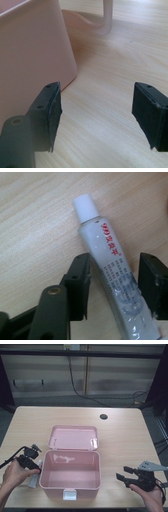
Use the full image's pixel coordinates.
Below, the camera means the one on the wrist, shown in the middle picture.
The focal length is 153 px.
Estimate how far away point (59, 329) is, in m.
0.049
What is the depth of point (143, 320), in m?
0.105
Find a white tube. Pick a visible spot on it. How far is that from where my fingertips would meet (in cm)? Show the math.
Where the fingertips would meet: at (113, 266), depth ≈ 11.4 cm
White tube: at (106, 245), depth ≈ 10.0 cm
Ahead = object depth - fingertip depth = 10.0 - 11.4 = -1.4 cm
Right of the fingertips ≈ -0.6 cm
Down from the fingertips ≈ -1.4 cm
Distance = √(ahead² + right² + down²) = √((-1.4)² + (-0.6)² + (-1.4)²) = 2.1 cm
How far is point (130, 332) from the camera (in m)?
0.105
